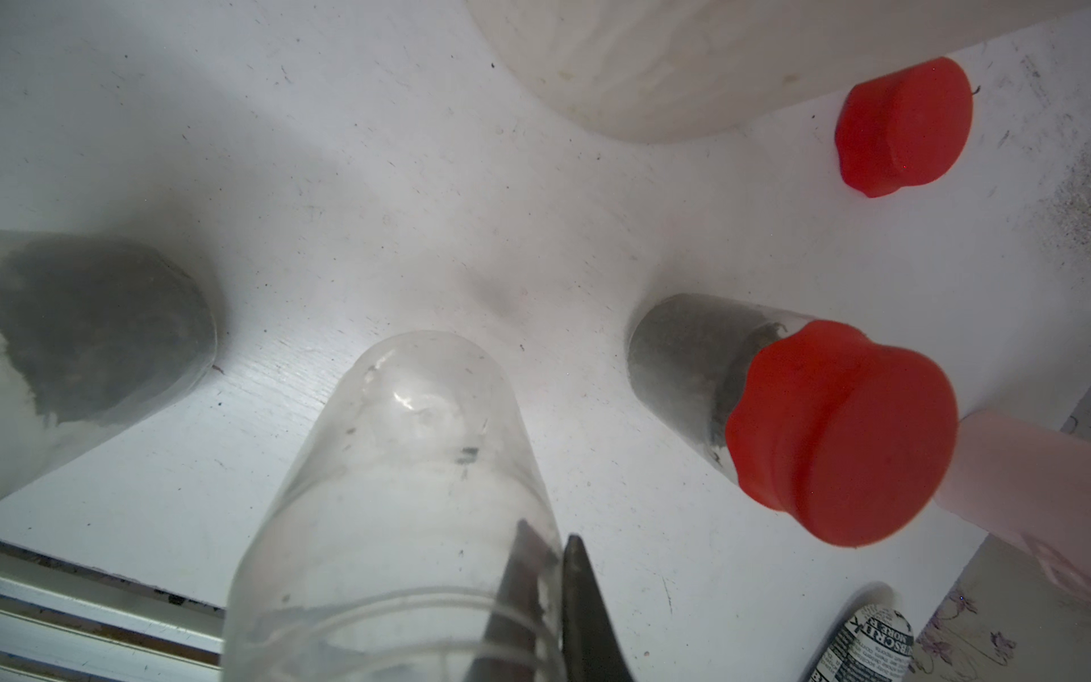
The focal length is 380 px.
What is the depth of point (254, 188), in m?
0.176
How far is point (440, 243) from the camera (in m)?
0.199
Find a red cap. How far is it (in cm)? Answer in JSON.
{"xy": [842, 422], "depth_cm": 11.2}
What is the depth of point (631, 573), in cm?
27.3
